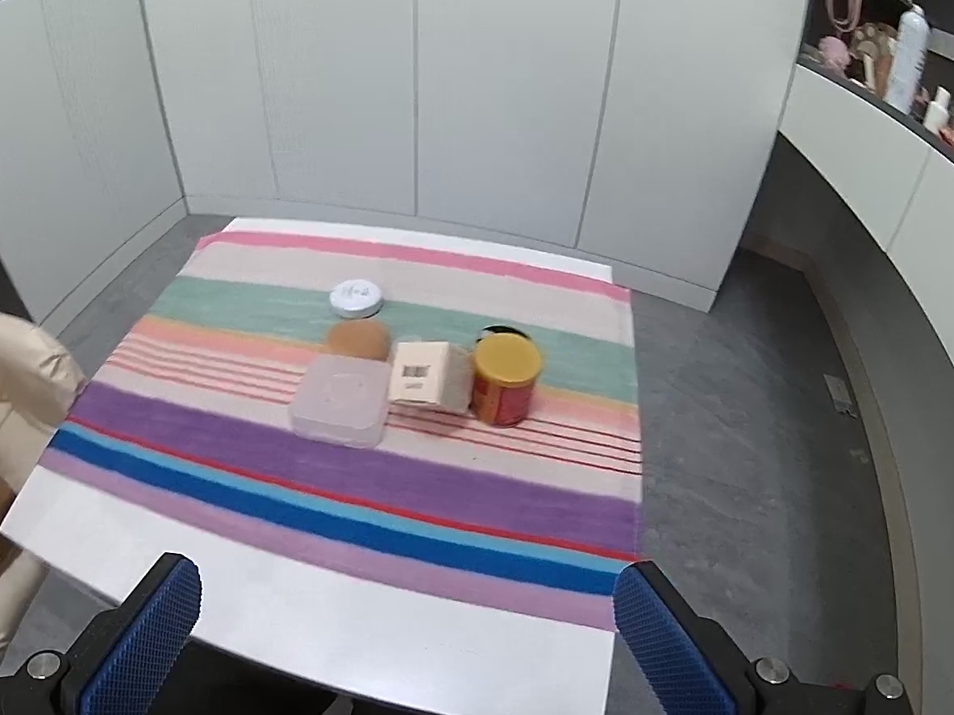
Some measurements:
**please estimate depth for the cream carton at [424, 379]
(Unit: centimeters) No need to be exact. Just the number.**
40

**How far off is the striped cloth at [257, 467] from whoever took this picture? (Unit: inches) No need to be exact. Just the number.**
16

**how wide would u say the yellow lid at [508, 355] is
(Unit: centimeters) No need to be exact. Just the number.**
6

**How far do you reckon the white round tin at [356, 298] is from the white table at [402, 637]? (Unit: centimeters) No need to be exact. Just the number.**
35

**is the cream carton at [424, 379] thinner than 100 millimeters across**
Yes.

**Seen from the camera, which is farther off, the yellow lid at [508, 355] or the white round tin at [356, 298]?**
white round tin

